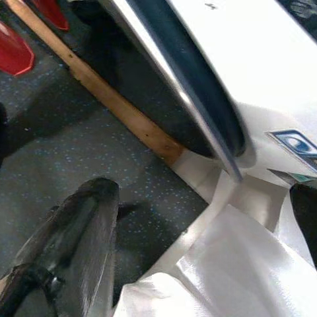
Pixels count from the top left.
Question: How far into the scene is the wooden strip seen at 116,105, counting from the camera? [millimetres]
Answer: 634 mm.

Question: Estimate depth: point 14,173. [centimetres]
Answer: 60 cm.

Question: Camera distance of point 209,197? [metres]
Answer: 0.68 m.

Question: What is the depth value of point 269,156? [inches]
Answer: 8 in.

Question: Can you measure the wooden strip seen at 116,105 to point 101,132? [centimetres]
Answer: 7 cm.

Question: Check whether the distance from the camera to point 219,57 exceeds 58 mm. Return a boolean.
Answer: True

